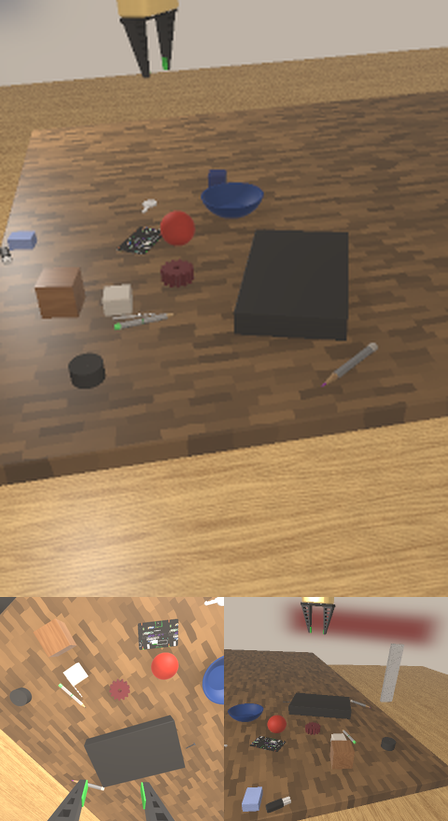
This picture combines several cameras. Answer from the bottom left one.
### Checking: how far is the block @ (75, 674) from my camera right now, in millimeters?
363 mm

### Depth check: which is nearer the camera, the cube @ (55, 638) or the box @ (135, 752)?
The cube

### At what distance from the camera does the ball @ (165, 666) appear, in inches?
12.5 in

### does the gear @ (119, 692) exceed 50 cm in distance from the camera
No

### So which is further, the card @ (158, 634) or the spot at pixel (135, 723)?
The spot at pixel (135, 723)

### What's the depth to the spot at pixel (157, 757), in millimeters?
416 mm

